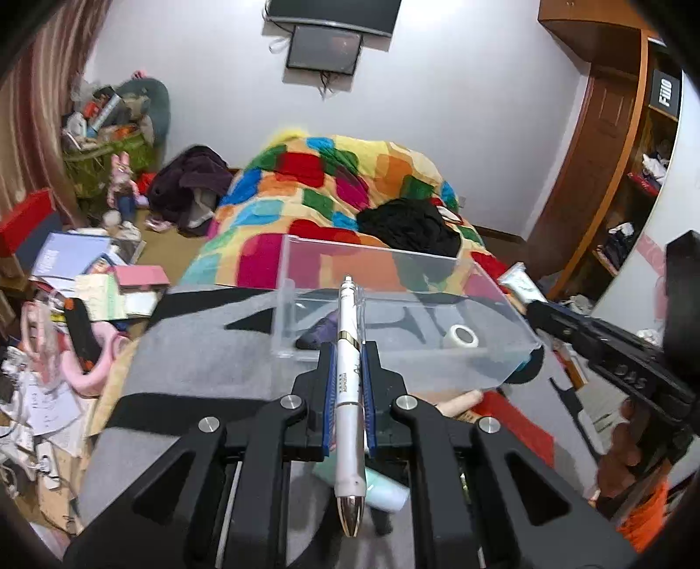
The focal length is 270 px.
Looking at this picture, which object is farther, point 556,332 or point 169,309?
point 169,309

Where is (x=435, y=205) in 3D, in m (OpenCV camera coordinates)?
(0.313, -0.283, 0.921)

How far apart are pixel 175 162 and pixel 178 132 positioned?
88.9 cm

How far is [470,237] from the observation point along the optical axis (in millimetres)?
831

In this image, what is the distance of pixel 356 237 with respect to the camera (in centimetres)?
58.8

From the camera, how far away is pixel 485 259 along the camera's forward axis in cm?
74.9

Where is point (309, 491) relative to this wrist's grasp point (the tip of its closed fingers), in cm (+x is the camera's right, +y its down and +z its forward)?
(-2.9, 11.6, 1.9)

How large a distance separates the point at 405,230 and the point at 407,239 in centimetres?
3.5

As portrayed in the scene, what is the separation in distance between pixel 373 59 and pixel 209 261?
1557 millimetres

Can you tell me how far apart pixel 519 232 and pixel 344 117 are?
1974 mm

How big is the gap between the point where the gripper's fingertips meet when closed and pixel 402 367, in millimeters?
80

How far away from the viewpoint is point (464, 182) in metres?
1.876

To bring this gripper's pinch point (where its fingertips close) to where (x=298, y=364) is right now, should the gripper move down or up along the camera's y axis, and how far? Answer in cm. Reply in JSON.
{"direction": "down", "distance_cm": 2.0}

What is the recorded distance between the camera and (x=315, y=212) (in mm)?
684

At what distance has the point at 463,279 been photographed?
14.07 inches

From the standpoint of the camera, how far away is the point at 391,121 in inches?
59.55

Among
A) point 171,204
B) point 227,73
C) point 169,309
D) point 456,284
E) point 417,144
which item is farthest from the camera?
point 417,144

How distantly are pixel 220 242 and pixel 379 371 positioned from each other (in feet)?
1.748

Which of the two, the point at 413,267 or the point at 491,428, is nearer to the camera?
the point at 491,428

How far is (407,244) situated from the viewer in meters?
0.680

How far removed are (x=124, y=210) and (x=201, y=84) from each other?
103.9 centimetres

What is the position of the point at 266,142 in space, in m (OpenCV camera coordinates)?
(-0.535, -0.893, 1.498)

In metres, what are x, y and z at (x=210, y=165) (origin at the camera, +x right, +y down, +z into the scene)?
(-0.490, -0.410, 0.788)

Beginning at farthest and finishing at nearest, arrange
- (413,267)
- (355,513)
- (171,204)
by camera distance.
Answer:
(171,204) → (413,267) → (355,513)

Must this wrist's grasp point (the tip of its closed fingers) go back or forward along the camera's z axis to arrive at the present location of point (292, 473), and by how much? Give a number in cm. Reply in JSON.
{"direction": "forward", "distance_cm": 2.7}

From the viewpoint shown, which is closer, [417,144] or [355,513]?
[355,513]

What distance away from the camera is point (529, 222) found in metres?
2.151
